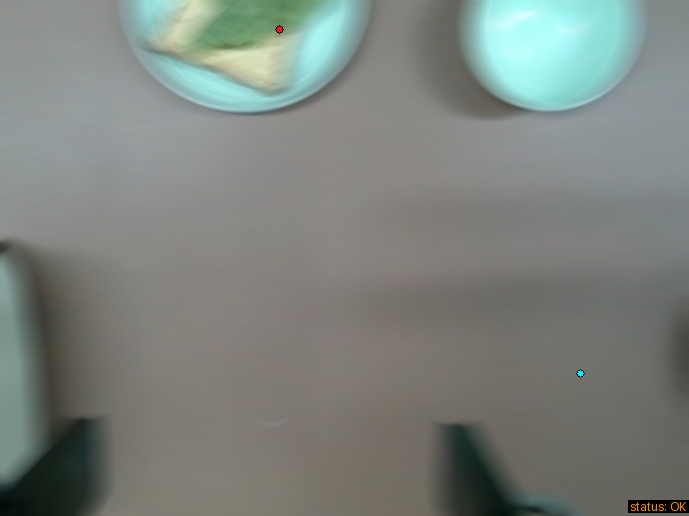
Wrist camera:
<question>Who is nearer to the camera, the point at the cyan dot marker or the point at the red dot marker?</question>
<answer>The point at the red dot marker</answer>
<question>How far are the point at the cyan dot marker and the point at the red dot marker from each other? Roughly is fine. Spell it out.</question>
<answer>Forty-four centimetres</answer>
